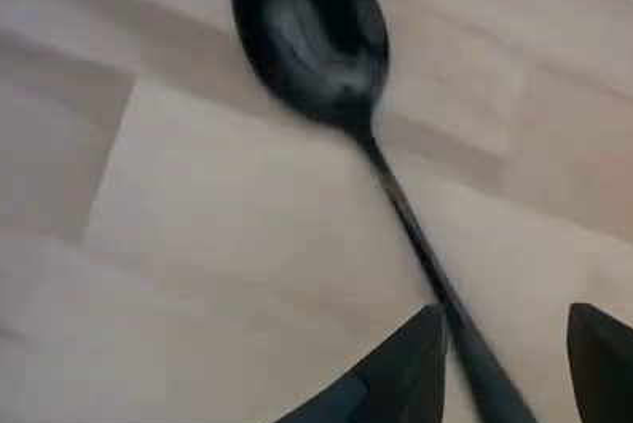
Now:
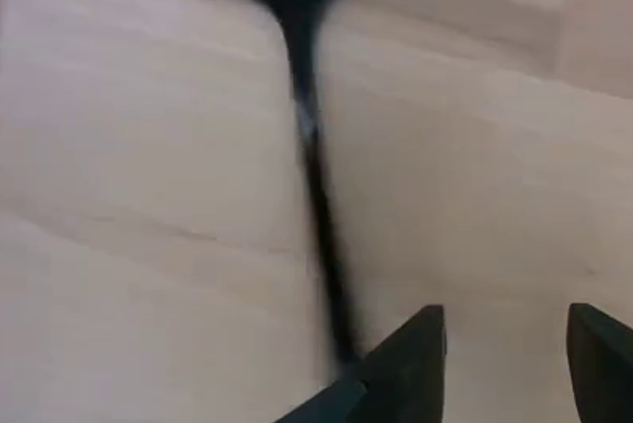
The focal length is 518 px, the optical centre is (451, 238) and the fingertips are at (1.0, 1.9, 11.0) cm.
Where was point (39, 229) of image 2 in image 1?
[116, 269]
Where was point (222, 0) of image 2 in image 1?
[291, 129]
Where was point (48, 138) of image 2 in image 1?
[141, 205]
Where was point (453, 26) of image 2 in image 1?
[435, 156]
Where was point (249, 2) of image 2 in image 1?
[320, 128]
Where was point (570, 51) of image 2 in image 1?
[510, 179]
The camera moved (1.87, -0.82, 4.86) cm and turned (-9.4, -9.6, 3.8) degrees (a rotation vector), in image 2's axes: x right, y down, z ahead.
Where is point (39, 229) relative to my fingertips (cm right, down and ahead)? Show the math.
In image 1: (116, 269)
Lens distortion: small
With the camera's turn undone = (116, 269) rotated by (9.4, 9.6, -3.8) degrees = (228, 202)
Disparity in x = 228 - 39 = 189 px
Pixels from centre = 228 - 451 = -223 px
Depth = (focal length · move right - pixels from centre · move ahead) / disparity = (518 · 1.87 - (-223) · 4.86) / 189 = (968.66 - (-1083.78)) / 189 = 2052.44 / 189 = 10.9 cm
Right of the camera = (x - centre x) · depth / focal length = (39 - 451) · 10.9 / 518 = -8.7 cm
Down from the camera = (y - centre y) · depth / focal length = (229 - 238) · 10.9 / 518 = -0.2 cm
Offset = (right, down, depth) - fingertips = (-8.7, -0.2, 10.9) - (1.0, 1.9, 11.0) = (-9.7, -2.1, -0.1) cm
If I closed now, would that point be between the fingertips? no
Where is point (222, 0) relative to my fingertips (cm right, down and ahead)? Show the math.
In image 1: (291, 129)
Lens distortion: small
With the camera's turn undone = (291, 129) rotated by (9.4, 9.6, -3.8) degrees = (367, 51)
Disparity in x = 367 - 222 = 145 px
Pixels from centre = 367 - 451 = -84 px
Depth = (focal length · move right - pixels from centre · move ahead) / disparity = (518 · 1.87 - (-84) · 4.86) / 145 = (968.66 - (-408.24)) / 145 = 1376.9 / 145 = 9.5 cm
Right of the camera = (x - centre x) · depth / focal length = (222 - 451) · 9.5 / 518 = -4.2 cm
Down from the camera = (y - centre y) · depth / focal length = (0 - 238) · 9.5 / 518 = -4.4 cm
Offset = (right, down, depth) - fingertips = (-4.2, -4.4, 9.5) - (1.0, 1.9, 11.0) = (-5.2, -6.3, -1.5) cm
If I closed now, would that point be between the fingertips? no
